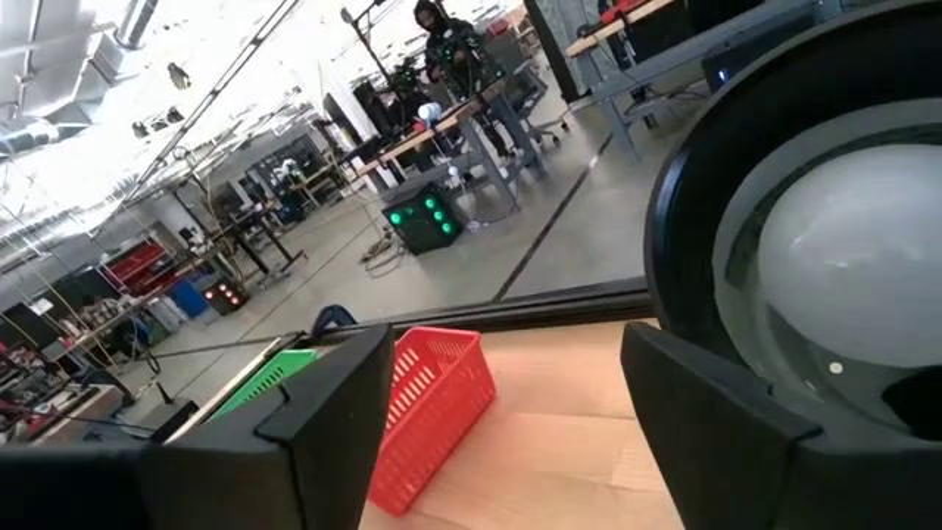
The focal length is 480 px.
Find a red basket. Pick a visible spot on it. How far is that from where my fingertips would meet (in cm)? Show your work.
Where the fingertips would meet: at (515, 343), depth ≈ 10.9 cm
Red basket: at (429, 398), depth ≈ 35.3 cm
Forward = object depth - fingertip depth = 35.3 - 10.9 = 24.4 cm
Right of the fingertips ≈ -4.0 cm
Down from the fingertips ≈ 8.2 cm
Straight-line distance = √(forward² + right² + down²) = √(24.4² + (-4.0)² + 8.2²) = 26.0 cm
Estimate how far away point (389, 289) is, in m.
3.651
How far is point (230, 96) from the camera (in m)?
4.710
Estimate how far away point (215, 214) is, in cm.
509.9
